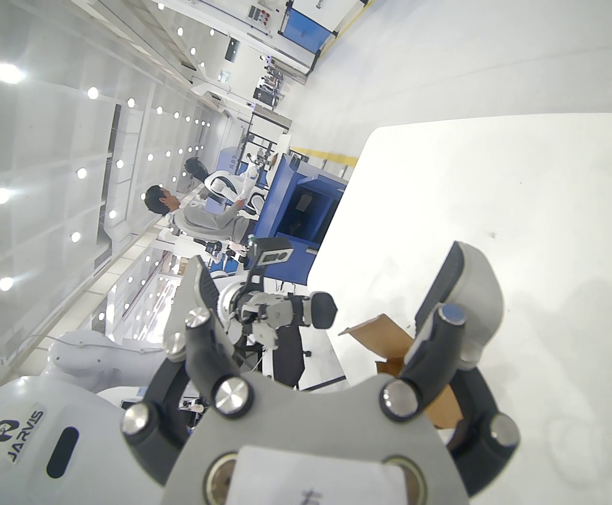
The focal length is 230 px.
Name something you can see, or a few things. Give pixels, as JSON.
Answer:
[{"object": "carton", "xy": [378, 334]}]

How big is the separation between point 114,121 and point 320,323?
6469mm

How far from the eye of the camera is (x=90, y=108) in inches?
147.09

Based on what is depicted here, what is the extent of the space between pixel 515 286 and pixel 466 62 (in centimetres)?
172.0

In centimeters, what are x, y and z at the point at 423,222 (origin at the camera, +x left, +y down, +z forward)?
(-21.3, -3.4, 44.2)

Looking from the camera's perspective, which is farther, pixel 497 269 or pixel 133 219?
pixel 133 219

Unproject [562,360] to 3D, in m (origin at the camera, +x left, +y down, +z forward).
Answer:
(-0.259, 0.127, 0.221)

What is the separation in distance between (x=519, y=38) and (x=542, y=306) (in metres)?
1.59

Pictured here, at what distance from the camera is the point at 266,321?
0.32 metres

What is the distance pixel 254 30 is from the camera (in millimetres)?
4275

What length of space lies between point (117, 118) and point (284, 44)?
12.702ft

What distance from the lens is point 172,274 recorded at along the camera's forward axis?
564.1cm

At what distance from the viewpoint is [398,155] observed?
0.57m

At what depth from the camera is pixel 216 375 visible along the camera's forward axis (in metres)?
0.07

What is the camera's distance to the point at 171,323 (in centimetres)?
8.3

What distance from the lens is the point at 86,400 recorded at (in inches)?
12.55

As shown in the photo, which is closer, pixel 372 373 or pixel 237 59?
pixel 372 373

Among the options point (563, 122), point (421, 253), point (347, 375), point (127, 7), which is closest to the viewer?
point (563, 122)
